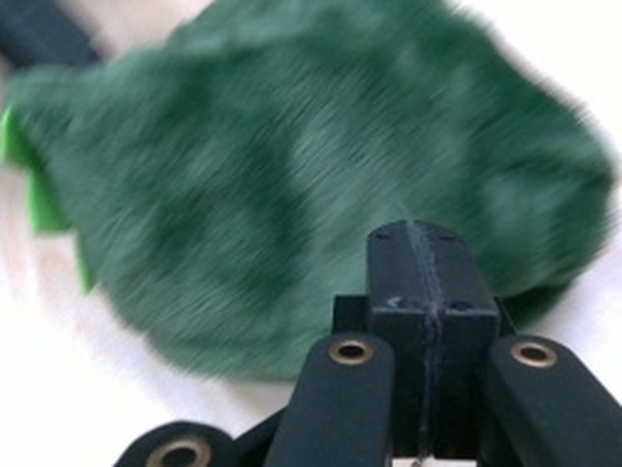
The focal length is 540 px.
In the comparison between point column 16, row 421 and point column 534, row 35, the closer to the camera is point column 16, row 421.
Between point column 408, row 352 and point column 92, row 431, the one that comes first in depth is point column 408, row 352.
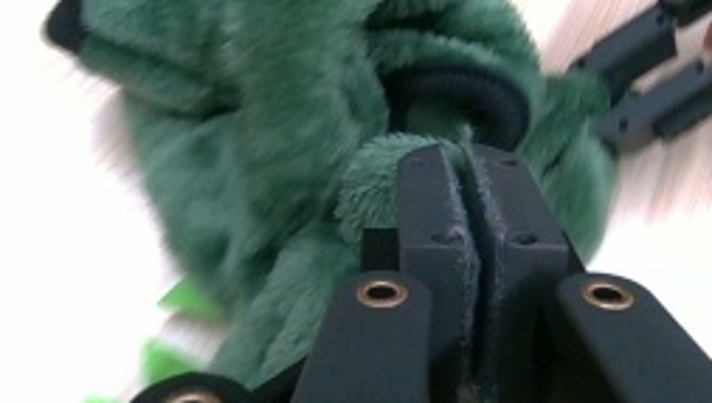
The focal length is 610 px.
In the comparison between point column 229, row 159 and point column 386, row 291, the closer to the camera is point column 386, row 291.
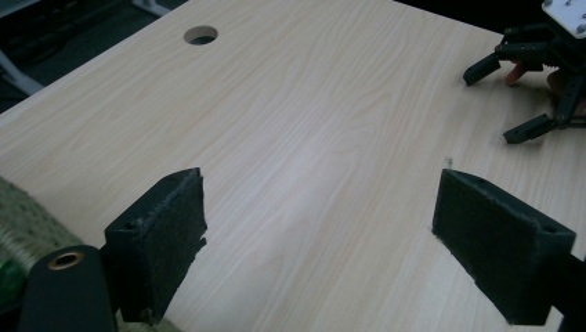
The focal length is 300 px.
In the comparison between point column 416, row 262 and point column 198, row 116, the closer to the camera is point column 416, row 262.
